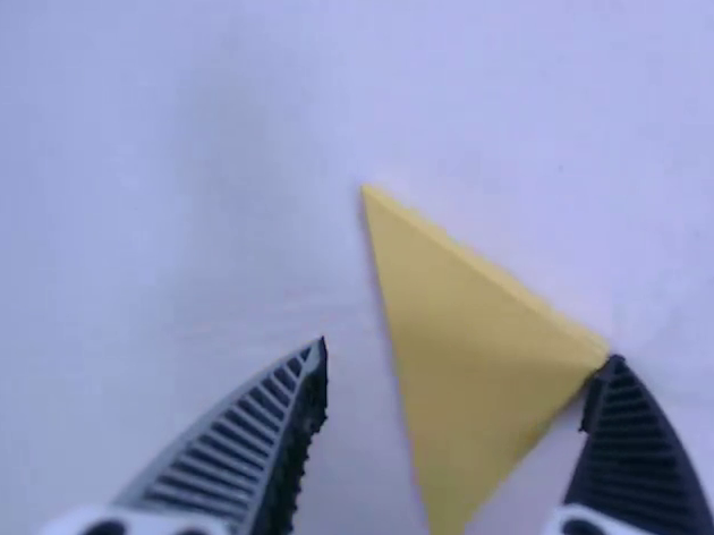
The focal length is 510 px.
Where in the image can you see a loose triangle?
[469, 370]

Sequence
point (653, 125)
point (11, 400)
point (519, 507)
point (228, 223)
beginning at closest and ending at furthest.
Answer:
point (653, 125), point (519, 507), point (228, 223), point (11, 400)

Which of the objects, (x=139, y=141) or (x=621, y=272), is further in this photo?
(x=139, y=141)

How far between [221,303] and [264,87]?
0.234ft

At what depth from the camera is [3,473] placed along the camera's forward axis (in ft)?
0.86

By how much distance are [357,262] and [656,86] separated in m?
0.08

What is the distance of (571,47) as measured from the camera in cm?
11.3

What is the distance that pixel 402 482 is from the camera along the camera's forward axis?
0.15 m

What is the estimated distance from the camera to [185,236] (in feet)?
0.58

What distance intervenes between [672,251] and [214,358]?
5.52 inches

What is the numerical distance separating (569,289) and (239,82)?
11.1 centimetres

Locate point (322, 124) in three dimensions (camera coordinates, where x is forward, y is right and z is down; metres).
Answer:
(0.144, -0.010, -0.040)

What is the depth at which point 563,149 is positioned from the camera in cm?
11.7

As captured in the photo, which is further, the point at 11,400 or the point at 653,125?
the point at 11,400

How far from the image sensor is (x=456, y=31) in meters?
0.12

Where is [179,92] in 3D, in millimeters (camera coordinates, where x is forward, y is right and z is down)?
(167, -58, -57)

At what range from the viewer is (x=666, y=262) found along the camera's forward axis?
110 millimetres

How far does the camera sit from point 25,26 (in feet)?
0.65
